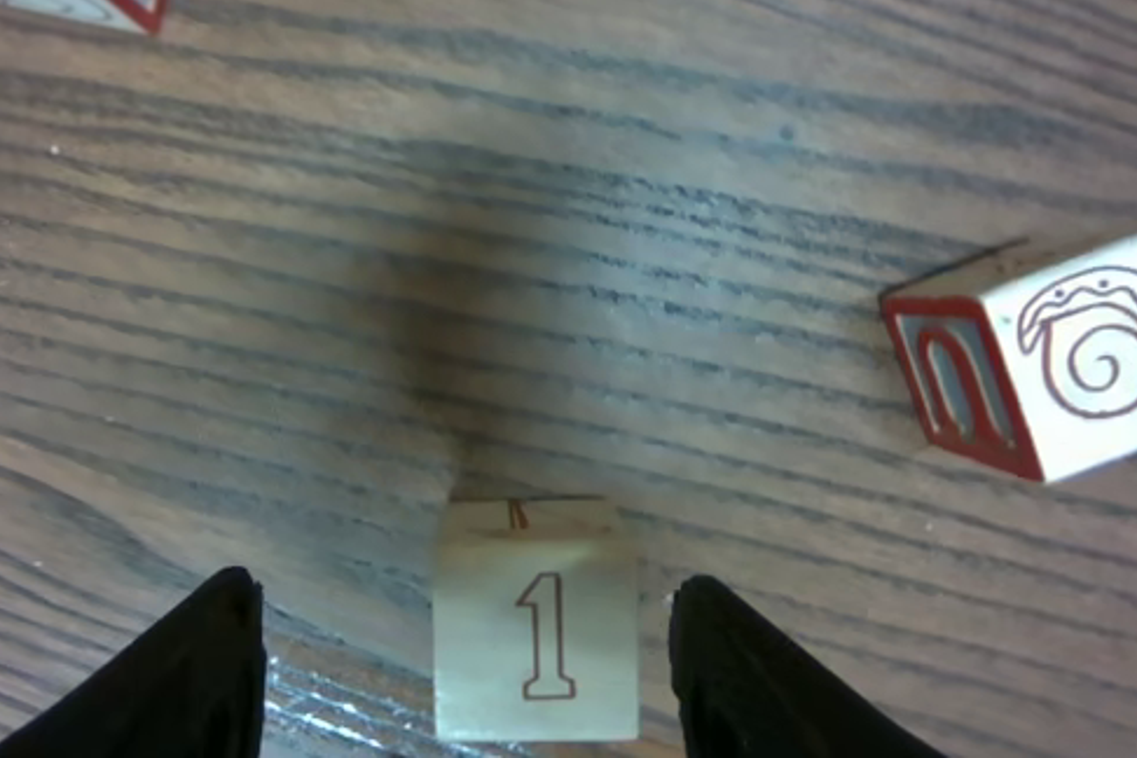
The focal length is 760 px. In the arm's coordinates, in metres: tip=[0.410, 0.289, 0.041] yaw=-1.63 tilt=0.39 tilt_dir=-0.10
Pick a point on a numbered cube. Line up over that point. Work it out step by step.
Numbered cube: at (1058, 340)
Going straight down, the gripper lands at: (484, 574)
Gap right in the picture ≈ 0.081 m
Gap up in the picture ≈ 0.034 m
Picture right, in the arm's axes = (cos(yaw), sin(yaw)) = (cos(-1.63), sin(-1.63)) = (-0.059, -0.998)
Picture up, in the arm's axes = (-sin(yaw), cos(yaw)) = (0.998, -0.059)
Move = gap right × picture right + gap up × picture up = 0.081 × (-0.059, -0.998) + 0.034 × (0.998, -0.059) = (0.029, -0.083) m
Target = tip + move = (0.410, 0.289) + (0.029, -0.083) = (0.439, 0.206) m
Distance to move = √(0.029² + (-0.083)²) = 0.088 m
Already lined up (within 0.02 m)? 0.088 ≥ 0.02, so no
